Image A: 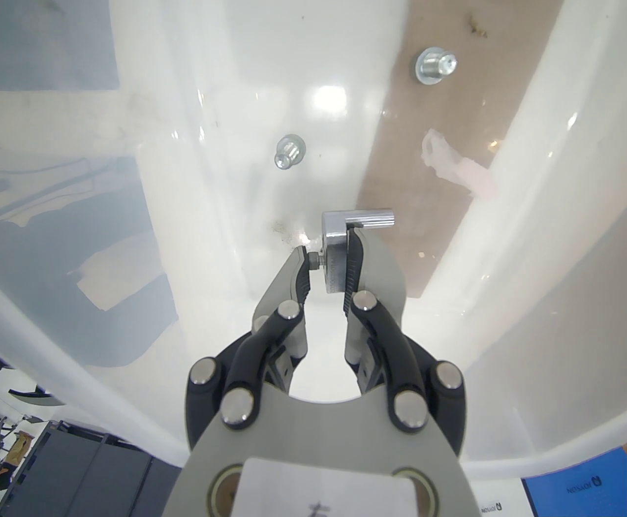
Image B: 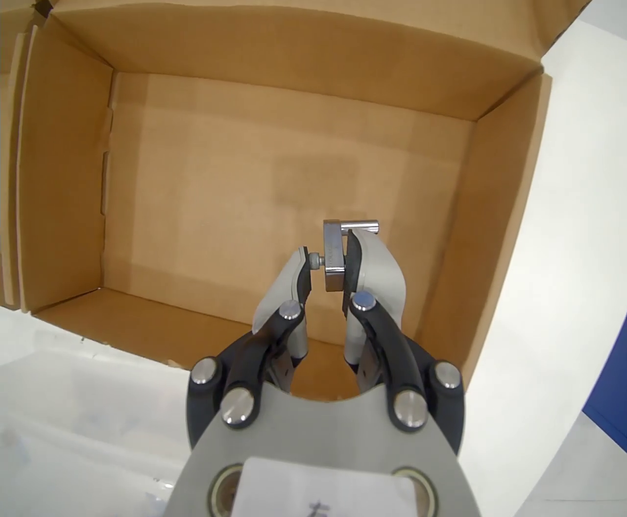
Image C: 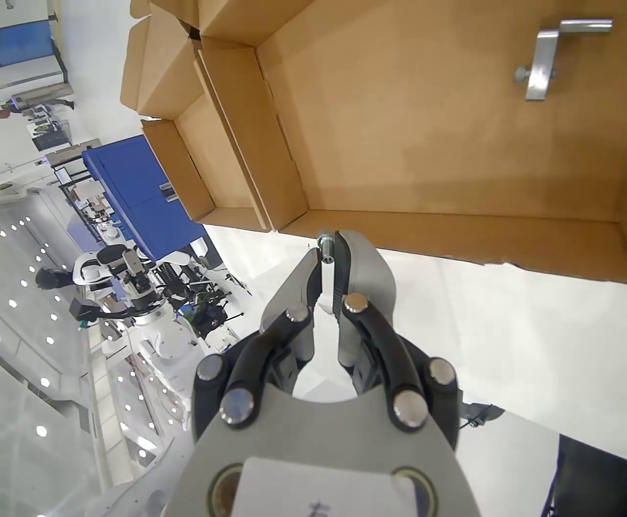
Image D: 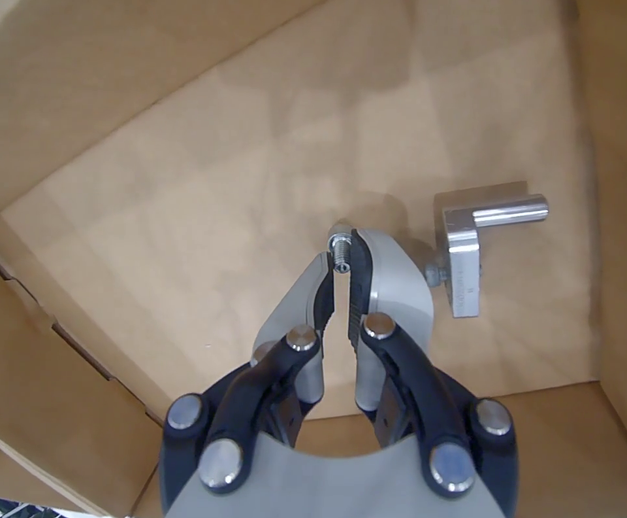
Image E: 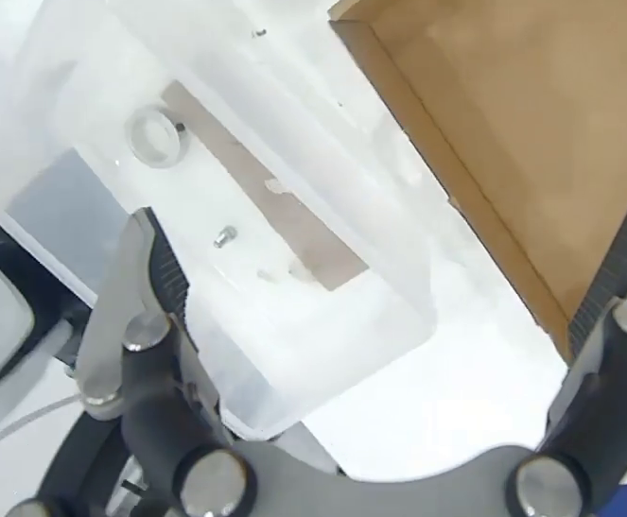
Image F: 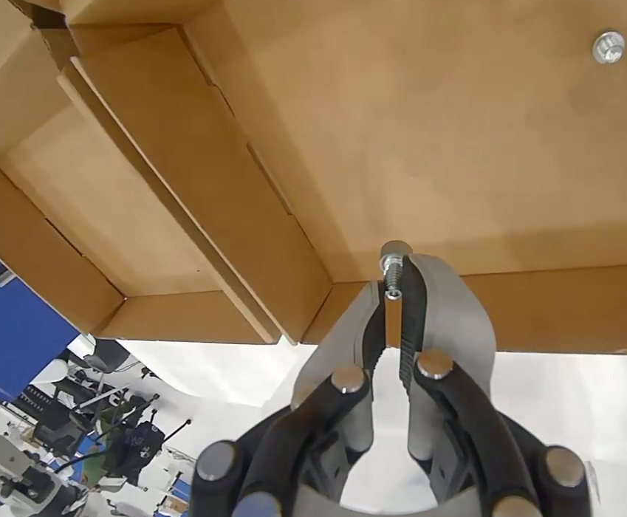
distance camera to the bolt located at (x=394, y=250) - 12.5 cm
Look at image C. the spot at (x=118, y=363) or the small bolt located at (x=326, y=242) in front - the small bolt located at (x=326, y=242)
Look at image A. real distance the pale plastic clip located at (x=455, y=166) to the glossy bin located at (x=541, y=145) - 4.0 cm
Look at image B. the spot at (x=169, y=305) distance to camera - 21.0 cm
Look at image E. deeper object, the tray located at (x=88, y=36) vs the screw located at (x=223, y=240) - the screw
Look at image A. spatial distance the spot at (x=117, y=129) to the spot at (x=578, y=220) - 25.5 cm
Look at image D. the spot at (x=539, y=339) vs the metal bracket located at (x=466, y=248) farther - the spot at (x=539, y=339)
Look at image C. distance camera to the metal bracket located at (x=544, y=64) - 11.8 cm
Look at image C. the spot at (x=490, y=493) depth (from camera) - 149.2 cm
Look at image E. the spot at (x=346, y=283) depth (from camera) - 40.2 cm
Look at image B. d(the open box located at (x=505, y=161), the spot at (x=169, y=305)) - 28.0 cm
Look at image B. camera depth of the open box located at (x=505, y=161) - 13.7 cm
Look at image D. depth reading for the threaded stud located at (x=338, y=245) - 12.9 cm
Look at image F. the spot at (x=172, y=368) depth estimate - 63.0 cm
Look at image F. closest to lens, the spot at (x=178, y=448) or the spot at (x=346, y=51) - the spot at (x=346, y=51)
